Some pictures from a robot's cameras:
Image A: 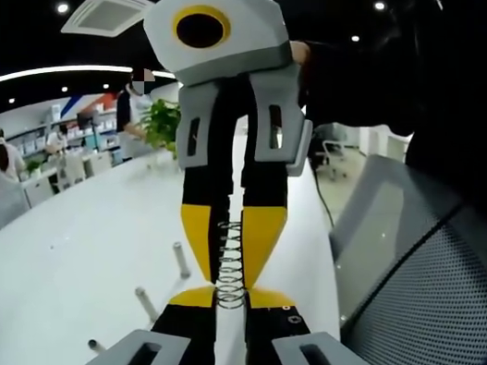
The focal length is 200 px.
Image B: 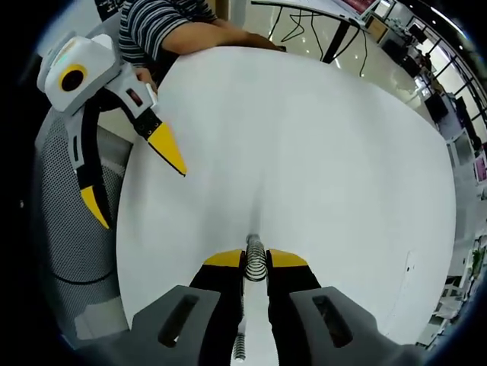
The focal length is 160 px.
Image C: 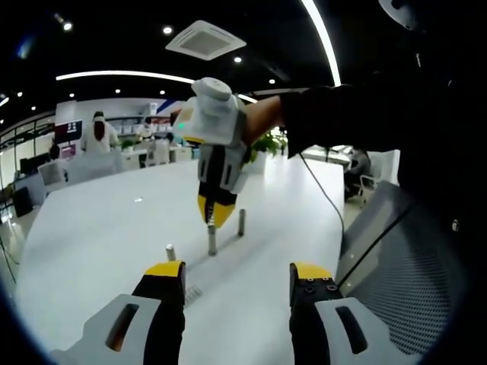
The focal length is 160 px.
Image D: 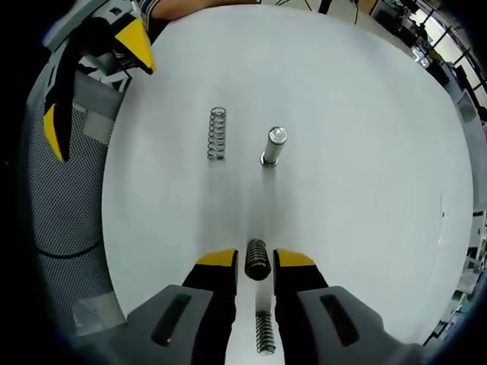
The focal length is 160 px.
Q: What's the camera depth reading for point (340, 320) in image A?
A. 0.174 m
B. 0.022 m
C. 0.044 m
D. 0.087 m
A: A
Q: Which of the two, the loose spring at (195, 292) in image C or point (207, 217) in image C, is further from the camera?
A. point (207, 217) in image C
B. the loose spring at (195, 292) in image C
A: A
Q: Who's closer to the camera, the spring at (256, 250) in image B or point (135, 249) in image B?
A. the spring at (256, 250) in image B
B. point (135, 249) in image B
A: A
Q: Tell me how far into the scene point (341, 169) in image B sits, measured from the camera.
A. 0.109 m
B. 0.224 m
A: B
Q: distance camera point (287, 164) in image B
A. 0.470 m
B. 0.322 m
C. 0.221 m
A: C
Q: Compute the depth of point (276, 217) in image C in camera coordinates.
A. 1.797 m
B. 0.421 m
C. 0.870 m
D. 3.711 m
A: B
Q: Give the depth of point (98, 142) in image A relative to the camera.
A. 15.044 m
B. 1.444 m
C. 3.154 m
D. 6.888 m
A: C
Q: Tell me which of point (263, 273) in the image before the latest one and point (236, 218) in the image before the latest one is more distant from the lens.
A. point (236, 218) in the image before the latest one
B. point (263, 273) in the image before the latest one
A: A
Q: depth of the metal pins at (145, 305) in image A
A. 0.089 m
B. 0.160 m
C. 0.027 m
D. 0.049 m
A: B
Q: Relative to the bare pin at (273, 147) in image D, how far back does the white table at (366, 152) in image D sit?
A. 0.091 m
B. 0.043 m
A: B
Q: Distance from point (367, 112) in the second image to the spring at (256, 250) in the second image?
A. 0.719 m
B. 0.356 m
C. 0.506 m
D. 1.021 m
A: B
